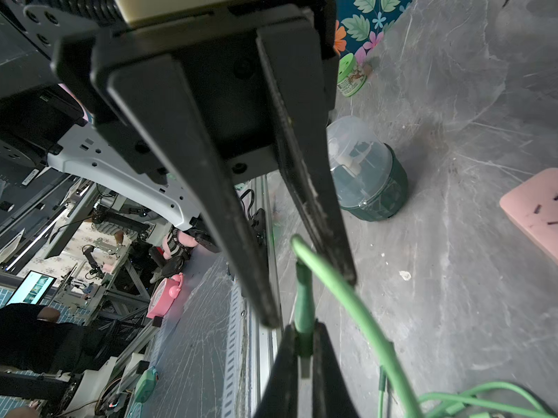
### What is the distance between the camera and pixel (22, 36)? (in centimeters)
18.5 centimetres

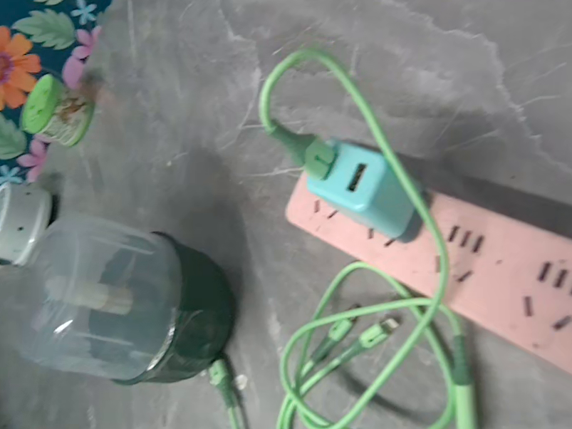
### What is the distance between the camera and pixel (472, 241)? (in centimeters)
20.7 centimetres

